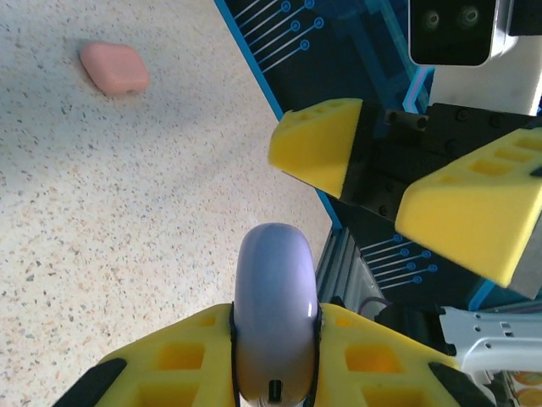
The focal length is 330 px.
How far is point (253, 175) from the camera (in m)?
0.458
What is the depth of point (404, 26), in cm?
54.0
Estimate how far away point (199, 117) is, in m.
0.398
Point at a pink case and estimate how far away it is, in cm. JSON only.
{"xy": [115, 68], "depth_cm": 28.1}
